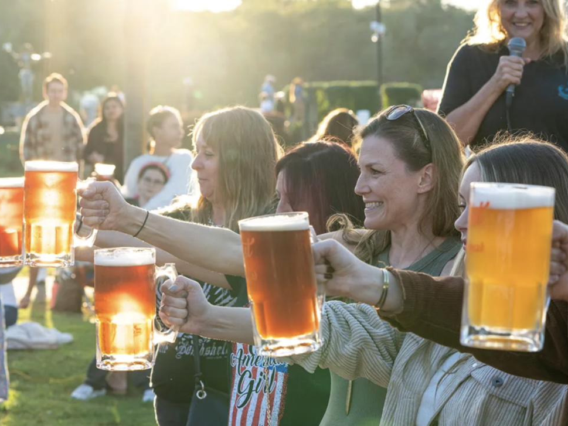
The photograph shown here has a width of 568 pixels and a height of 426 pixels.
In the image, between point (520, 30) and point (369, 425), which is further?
point (520, 30)

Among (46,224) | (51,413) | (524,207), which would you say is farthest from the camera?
(51,413)

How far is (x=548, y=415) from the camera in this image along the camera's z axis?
2.23 metres

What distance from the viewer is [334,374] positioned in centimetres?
283

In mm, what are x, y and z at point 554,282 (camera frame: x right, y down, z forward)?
(490, 126, 1685)

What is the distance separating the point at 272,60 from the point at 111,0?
92.6ft

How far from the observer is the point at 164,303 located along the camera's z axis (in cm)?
248

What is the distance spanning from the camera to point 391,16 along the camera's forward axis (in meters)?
63.3

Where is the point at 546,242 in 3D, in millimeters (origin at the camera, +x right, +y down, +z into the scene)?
(443, 50, 1571)

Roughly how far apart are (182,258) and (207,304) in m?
0.34

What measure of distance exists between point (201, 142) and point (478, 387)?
183 centimetres

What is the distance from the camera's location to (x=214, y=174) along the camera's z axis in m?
3.81

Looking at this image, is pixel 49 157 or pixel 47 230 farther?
pixel 49 157

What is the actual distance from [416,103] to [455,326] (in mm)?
29847

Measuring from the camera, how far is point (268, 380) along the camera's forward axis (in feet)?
10.3

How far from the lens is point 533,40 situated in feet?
14.0

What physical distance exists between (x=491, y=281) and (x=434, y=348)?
0.99 metres

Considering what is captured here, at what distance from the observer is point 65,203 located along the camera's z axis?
101 inches

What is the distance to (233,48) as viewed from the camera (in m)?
64.3

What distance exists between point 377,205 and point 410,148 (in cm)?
21

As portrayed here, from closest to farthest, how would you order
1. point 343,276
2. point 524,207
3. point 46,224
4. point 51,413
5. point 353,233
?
1. point 524,207
2. point 343,276
3. point 46,224
4. point 353,233
5. point 51,413

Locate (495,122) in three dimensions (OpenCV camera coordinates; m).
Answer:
(0.96, -0.41, 4.21)
